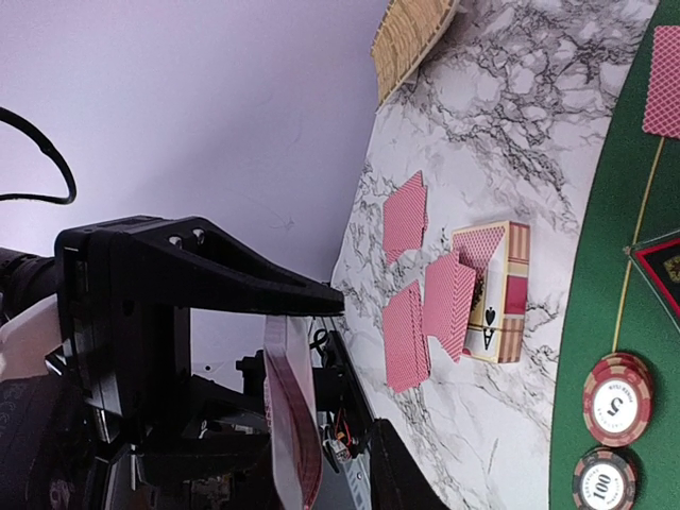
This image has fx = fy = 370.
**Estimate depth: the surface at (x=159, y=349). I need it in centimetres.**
14.8 centimetres.

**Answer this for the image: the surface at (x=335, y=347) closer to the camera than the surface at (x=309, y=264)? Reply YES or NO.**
YES.

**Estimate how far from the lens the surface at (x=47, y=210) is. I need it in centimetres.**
48.3 centimetres.

